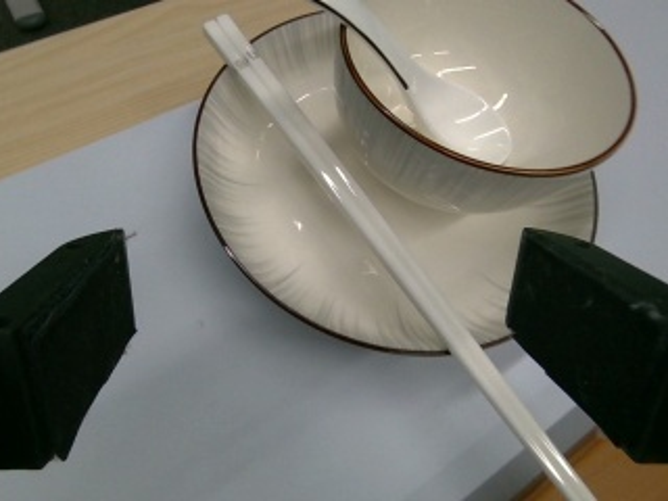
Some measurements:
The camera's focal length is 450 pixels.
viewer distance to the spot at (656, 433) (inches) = 3
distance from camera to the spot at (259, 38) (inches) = 8
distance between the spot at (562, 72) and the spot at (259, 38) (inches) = 5
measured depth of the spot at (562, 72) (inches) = 8
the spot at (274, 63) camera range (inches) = 9
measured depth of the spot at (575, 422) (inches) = 8
